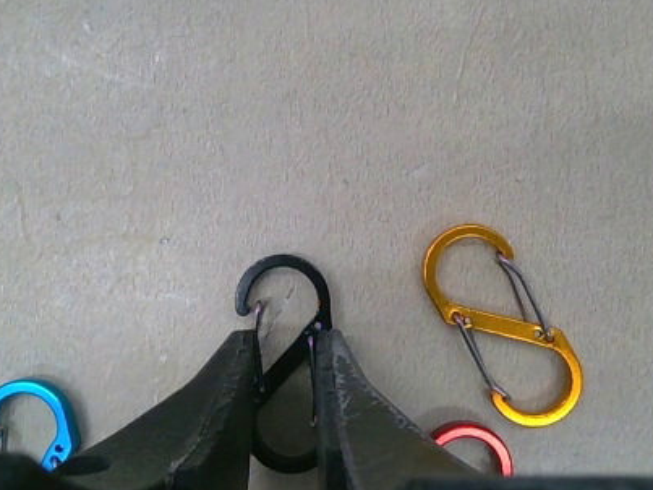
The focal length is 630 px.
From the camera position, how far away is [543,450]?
0.152m

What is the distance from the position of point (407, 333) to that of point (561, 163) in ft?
0.181

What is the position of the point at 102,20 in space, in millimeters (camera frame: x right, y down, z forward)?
(-55, -55, 154)

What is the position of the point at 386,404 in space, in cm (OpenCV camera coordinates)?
(0.9, 2.5, 9.8)

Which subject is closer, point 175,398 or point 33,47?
point 175,398

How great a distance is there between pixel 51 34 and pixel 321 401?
115 millimetres

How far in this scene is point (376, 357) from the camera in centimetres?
15.2

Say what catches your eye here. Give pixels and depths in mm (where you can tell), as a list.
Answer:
- red clip (469,443): 150 mm
- black S-shaped keyring clip (285,279)
- blue clip (25,419): 154 mm
- orange clip (504,325): 147 mm

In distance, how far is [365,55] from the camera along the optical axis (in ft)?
0.500

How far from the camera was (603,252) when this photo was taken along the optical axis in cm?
15.1

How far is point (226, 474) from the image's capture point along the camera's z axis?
0.088 m

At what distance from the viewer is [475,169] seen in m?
0.152

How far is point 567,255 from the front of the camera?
0.497ft

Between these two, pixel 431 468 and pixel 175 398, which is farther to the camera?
pixel 175 398

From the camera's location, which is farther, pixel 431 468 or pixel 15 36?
pixel 15 36

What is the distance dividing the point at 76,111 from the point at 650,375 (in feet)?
0.503

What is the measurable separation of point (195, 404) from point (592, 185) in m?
0.108

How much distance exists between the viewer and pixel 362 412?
0.306ft
